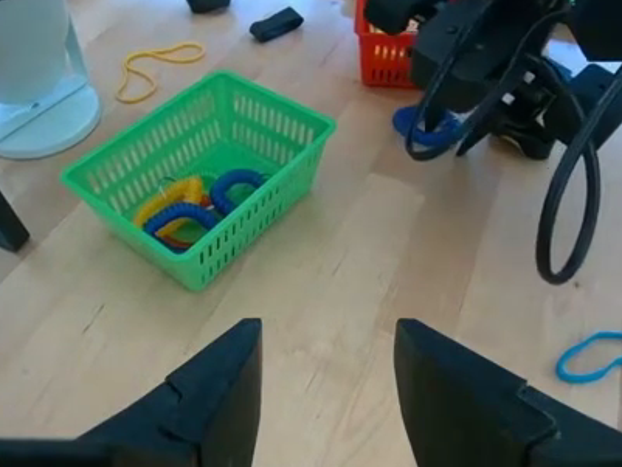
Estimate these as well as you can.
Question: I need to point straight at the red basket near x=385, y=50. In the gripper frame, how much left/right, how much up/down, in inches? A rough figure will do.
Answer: Shift 3 inches to the right and 3 inches up.

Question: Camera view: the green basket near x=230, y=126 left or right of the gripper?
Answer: Left, judging by the image.

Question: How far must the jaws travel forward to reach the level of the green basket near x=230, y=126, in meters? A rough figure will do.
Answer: Something like 0.32 meters.

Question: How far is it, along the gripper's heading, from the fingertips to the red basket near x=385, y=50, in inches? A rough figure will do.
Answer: 15 inches from the fingertips.

